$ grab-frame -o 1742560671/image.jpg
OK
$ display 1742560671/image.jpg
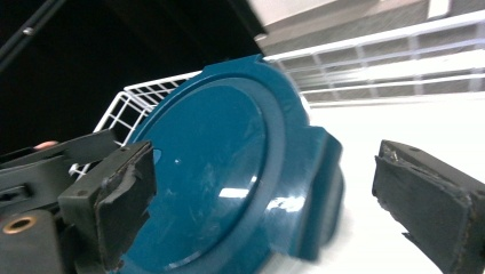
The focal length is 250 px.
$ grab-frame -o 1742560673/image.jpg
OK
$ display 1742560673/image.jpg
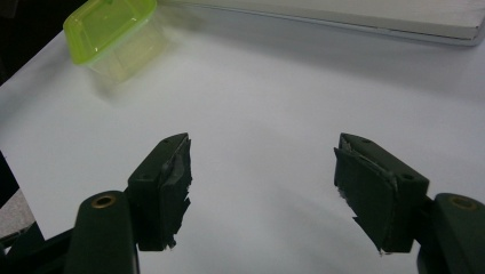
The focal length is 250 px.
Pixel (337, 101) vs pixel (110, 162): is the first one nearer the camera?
Yes.
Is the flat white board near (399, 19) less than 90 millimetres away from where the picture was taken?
No.
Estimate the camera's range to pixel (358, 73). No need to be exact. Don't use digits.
One hundred ninety-two millimetres.
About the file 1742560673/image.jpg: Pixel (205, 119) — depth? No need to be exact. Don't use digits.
Two hundred twenty-seven millimetres.
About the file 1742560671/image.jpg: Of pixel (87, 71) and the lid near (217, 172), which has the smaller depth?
The lid near (217, 172).
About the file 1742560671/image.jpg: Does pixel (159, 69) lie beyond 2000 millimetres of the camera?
No.
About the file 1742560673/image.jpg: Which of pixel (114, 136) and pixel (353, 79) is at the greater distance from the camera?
Pixel (114, 136).
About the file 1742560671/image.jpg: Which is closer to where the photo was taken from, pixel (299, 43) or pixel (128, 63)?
Pixel (128, 63).
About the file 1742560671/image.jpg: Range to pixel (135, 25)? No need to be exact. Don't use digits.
One thousand two hundred twenty-two millimetres.
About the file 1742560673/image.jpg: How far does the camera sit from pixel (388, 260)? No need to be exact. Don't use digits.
One hundred thirty-two millimetres.
